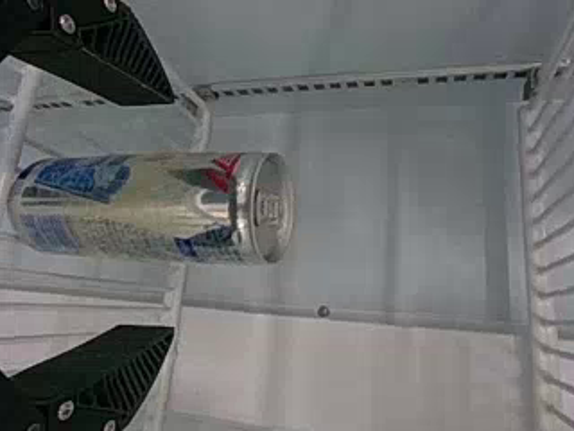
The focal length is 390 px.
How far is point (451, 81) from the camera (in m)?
0.305
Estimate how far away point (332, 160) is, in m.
0.350
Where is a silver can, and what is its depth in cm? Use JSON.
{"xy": [144, 209], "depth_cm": 16.9}
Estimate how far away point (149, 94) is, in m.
0.156
